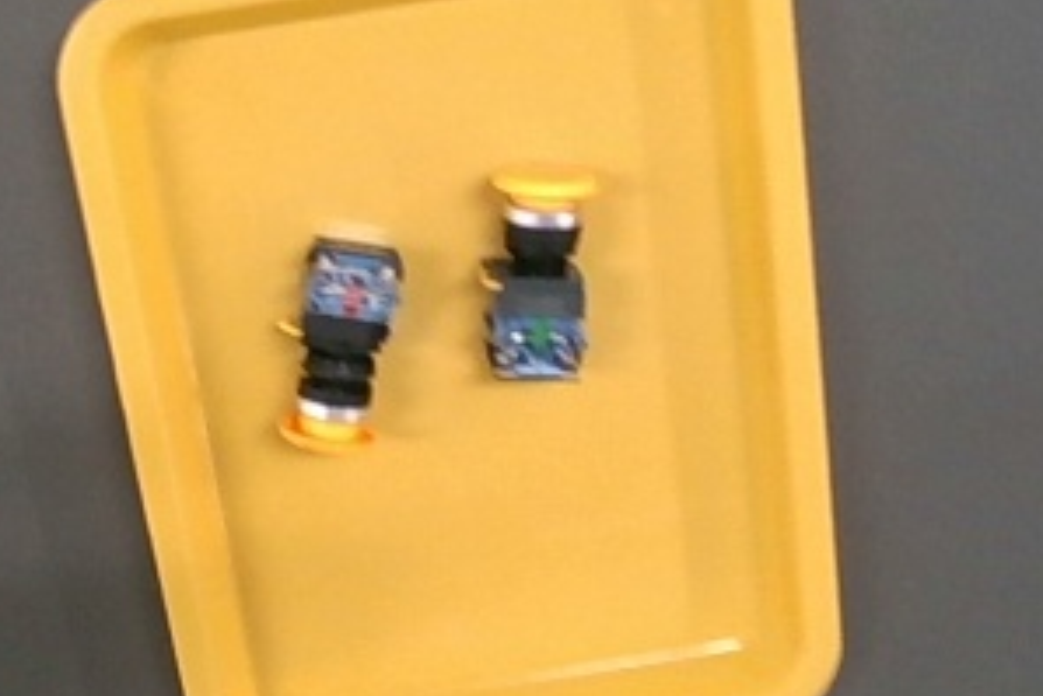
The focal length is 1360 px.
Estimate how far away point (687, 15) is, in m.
0.516
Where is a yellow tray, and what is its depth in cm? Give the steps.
Position in the image: (554, 575)
Endpoints: (125, 408), (813, 298)
Apparent span = √((813 - 125)² + (408 - 298)²) = 697 px
Physical span ≈ 26.7 cm
Depth = focal length · physical span / apparent span = 1360 · 26.7 / 697 = 52.1 cm
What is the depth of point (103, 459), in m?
0.552
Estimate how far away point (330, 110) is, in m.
0.518
